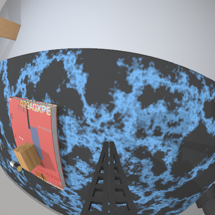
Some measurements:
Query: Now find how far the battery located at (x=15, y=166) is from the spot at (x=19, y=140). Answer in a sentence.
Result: Measured point to point, the spot at (x=19, y=140) and the battery located at (x=15, y=166) are 0.172 m apart.
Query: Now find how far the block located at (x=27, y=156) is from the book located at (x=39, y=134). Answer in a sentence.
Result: Measured point to point, the book located at (x=39, y=134) and the block located at (x=27, y=156) are 0.053 m apart.
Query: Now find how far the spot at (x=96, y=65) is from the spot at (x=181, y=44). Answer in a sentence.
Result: Measured point to point, the spot at (x=181, y=44) and the spot at (x=96, y=65) are 0.978 m apart.
